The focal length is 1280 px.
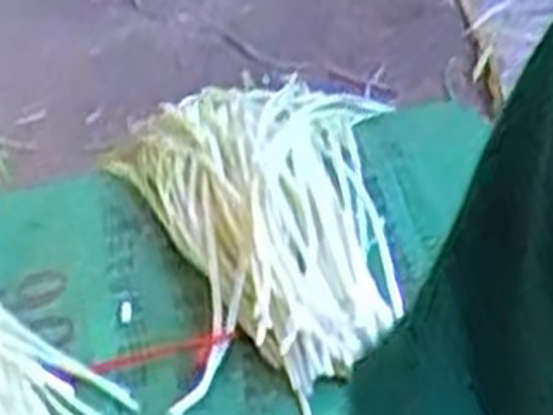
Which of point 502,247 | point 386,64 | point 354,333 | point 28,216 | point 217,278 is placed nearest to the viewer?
point 502,247

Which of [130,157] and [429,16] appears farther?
[429,16]

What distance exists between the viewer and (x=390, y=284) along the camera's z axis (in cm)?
86.4

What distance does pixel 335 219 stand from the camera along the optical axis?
35.78 inches

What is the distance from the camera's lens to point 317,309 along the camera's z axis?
82.4 cm

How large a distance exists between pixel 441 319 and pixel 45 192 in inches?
29.00

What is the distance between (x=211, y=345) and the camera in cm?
84.7

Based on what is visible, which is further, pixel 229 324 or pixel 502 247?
pixel 229 324

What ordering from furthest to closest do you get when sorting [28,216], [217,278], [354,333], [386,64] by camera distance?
1. [386,64]
2. [28,216]
3. [217,278]
4. [354,333]

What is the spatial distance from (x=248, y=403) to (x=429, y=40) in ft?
2.65

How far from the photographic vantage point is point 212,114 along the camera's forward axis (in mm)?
1043

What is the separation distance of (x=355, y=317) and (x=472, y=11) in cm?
83.8

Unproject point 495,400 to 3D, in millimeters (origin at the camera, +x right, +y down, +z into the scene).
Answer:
(54, 48, 317)

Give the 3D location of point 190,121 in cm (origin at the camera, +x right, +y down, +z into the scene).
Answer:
(-7.0, -7.0, 104.1)

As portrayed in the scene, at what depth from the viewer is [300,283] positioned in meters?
0.85

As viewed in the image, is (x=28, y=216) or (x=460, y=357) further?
(x=28, y=216)

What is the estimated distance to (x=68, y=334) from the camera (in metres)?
0.88

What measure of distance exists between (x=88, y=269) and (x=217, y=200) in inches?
4.30

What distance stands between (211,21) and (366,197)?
711 mm

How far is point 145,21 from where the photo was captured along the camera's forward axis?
179.4 cm

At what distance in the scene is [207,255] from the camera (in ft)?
3.04

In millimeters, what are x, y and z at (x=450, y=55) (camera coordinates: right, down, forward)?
(200, -174, 1483)

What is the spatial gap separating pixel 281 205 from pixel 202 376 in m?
0.14
